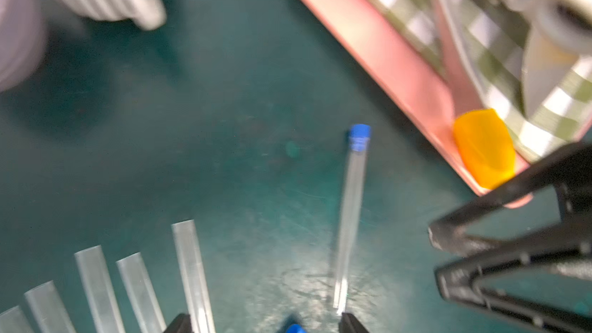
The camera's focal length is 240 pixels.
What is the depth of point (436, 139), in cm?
21.6
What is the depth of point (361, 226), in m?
0.216
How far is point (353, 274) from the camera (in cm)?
21.3
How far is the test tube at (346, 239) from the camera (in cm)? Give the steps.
True size ≈ 16.0 cm
Endpoints: (338, 314), (360, 124)
Apparent size = √((360 − 338)² + (314 − 124)²) = 191 px
Distance = focal length × true size / apparent size = 240 × 16.0 / 191 = 20.1 cm
